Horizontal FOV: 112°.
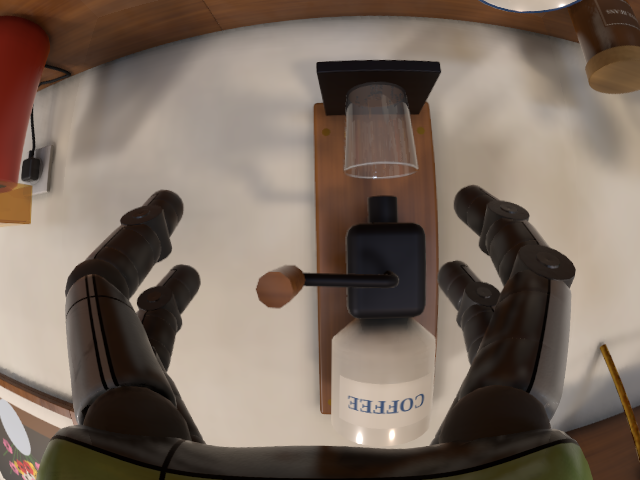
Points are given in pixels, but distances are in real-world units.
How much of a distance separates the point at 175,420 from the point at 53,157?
60.7 cm

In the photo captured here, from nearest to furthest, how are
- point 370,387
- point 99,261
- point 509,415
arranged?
point 509,415
point 99,261
point 370,387

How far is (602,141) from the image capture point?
34.4 cm

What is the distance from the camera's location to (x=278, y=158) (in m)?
0.388

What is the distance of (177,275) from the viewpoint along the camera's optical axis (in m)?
0.134

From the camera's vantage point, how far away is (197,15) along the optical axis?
34.7 cm

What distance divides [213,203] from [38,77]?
1.096ft

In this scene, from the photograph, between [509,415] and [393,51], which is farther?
[393,51]

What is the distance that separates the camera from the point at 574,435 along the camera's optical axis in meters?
0.331

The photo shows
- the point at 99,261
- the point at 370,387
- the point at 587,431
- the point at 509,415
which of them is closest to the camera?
the point at 509,415

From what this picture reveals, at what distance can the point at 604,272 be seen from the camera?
34.6 centimetres

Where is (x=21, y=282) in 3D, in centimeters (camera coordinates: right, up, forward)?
(-56.3, -8.0, 43.6)

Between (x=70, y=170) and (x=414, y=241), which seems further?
(x=70, y=170)

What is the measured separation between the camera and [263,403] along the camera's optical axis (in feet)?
1.282

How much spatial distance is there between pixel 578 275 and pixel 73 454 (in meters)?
0.503

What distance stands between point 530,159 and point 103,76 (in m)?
0.657

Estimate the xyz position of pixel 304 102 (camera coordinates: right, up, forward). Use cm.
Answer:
(-1.9, 17.1, 38.5)

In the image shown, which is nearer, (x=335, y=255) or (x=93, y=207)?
(x=335, y=255)

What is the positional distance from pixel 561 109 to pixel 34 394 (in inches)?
40.05

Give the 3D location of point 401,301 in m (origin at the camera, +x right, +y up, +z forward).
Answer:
(0.068, -0.052, 0.267)

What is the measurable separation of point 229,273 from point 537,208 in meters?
0.401

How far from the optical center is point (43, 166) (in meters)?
0.418

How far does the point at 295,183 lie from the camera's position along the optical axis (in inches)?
15.20
